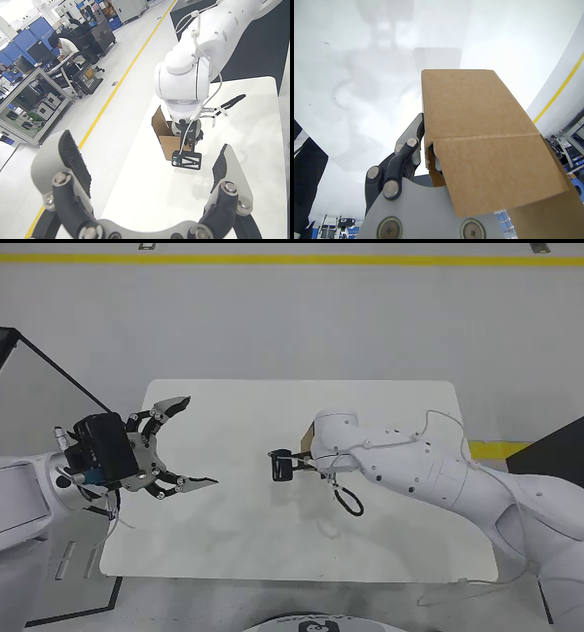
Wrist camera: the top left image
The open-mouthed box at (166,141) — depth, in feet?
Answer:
1.4 feet.
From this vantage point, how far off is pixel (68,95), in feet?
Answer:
10.3 feet.
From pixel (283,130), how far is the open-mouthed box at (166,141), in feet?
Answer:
3.9 feet.
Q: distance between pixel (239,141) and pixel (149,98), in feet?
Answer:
5.4 feet.
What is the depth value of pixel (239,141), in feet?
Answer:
1.7 feet.
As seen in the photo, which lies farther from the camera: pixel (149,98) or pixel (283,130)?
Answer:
Pixel (149,98).
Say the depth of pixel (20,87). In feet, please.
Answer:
8.1 feet.
